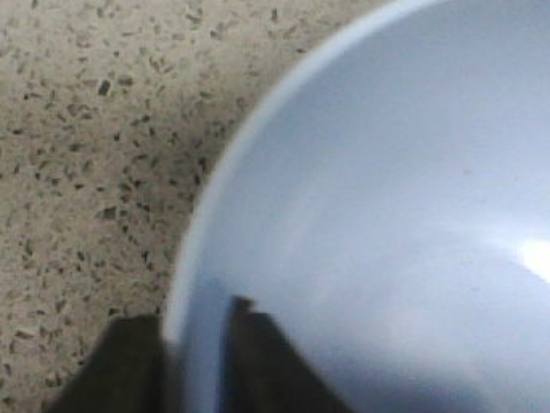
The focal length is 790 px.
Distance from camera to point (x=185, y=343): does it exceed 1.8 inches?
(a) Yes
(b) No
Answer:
(a)
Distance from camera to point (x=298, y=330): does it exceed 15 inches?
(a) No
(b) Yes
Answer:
(a)
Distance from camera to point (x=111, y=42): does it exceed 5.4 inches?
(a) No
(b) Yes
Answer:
(b)
